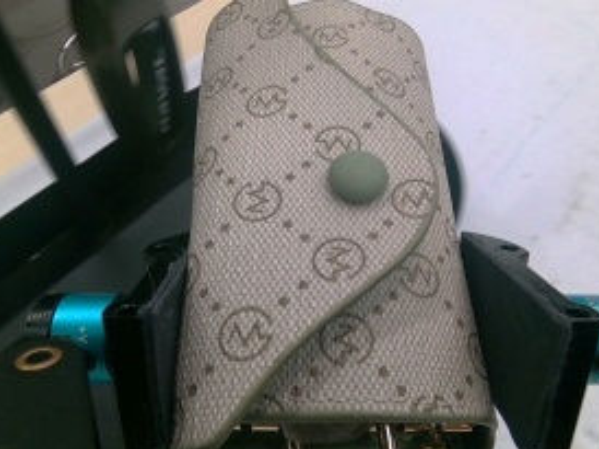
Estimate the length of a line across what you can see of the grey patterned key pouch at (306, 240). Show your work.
Real size ≈ 5.0 cm
Edges: (193, 231), (456, 252)
Apparent size = √((456 − 193)² + (252 − 231)²) = 264 px
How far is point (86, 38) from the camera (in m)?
0.152
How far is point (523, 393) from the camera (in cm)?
7.6
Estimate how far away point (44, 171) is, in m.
0.271
